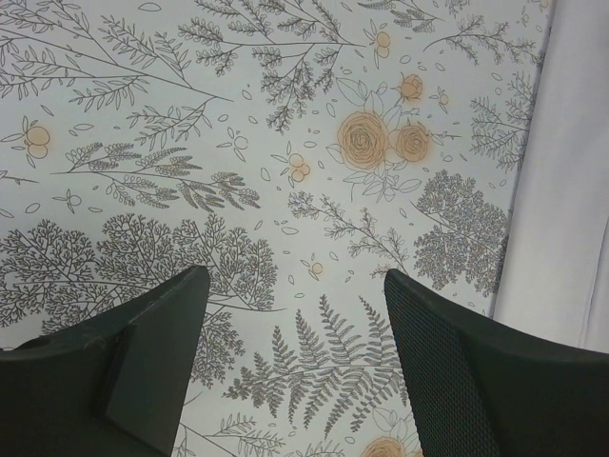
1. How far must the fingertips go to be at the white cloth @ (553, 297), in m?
0.296 m
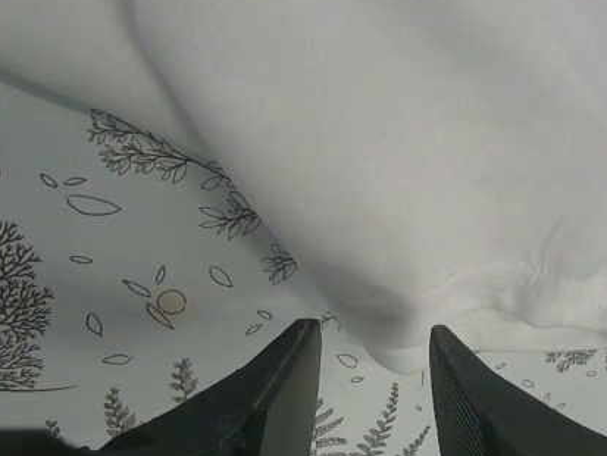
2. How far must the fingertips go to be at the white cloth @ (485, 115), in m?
0.064 m
